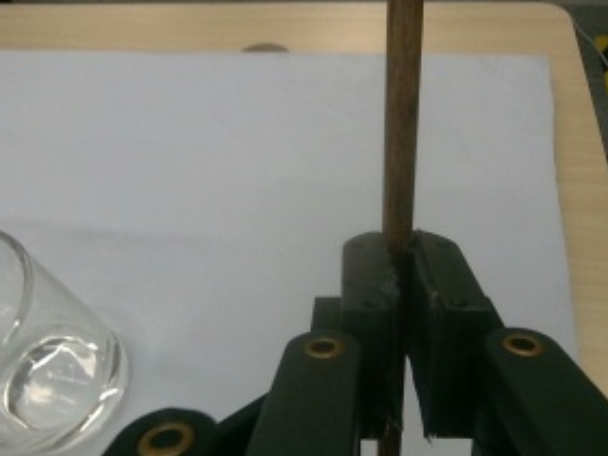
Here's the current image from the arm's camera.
Would you say pixel (513, 129) lies more than 100 mm from where the camera is?
Yes
Which lies at the greater depth: pixel (374, 391) or pixel (114, 153)?
pixel (114, 153)
i need the depth for pixel (454, 422)
Give it in millimeters.
73
Relative to the camera, is pixel (552, 307) nearer than pixel (174, 38)?
Yes
Is the camera more than 100 mm away from pixel (589, 242)?
Yes
